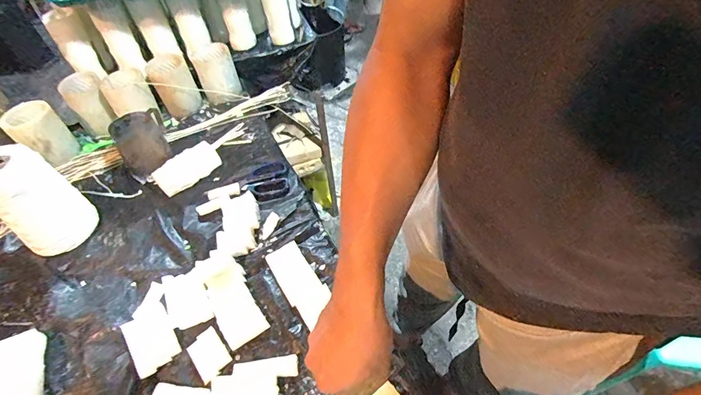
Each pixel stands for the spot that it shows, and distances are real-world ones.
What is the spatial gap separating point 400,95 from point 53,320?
647 mm

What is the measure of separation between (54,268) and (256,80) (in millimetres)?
712

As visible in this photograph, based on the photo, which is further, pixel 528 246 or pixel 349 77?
pixel 349 77

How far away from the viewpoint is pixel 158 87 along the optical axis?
860 mm

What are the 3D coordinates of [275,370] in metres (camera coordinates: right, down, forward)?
(-0.106, 0.247, 0.543)

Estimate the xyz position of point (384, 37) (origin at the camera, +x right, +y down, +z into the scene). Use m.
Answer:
(0.029, -0.136, 0.328)

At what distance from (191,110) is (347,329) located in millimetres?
769

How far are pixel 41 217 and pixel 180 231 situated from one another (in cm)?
23.0

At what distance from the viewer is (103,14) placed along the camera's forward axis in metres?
0.811

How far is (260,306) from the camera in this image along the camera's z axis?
61.5 cm

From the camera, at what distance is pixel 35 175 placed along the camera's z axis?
65.9cm

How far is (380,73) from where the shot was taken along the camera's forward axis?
34.0cm

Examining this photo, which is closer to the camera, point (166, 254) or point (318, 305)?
point (318, 305)

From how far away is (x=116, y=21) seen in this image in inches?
33.11

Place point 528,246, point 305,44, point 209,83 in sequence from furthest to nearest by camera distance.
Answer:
1. point 305,44
2. point 209,83
3. point 528,246

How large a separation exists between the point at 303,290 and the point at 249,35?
2.390 ft

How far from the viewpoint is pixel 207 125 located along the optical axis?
91.1 cm

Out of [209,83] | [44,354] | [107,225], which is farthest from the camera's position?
[209,83]

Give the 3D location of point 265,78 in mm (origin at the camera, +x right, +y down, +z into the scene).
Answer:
(-243, -341, 1103)

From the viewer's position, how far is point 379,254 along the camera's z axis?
353mm

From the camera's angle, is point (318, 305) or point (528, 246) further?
point (318, 305)

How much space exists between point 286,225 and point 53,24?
27.13 inches

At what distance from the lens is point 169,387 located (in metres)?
0.537
